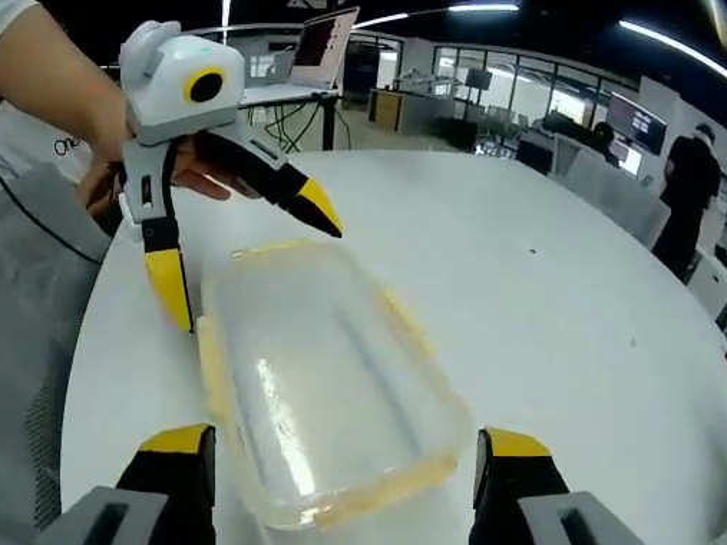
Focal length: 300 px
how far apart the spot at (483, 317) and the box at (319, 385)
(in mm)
Approx. 179 mm
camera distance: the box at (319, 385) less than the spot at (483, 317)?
Yes
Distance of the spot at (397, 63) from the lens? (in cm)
Approx. 539.2 cm
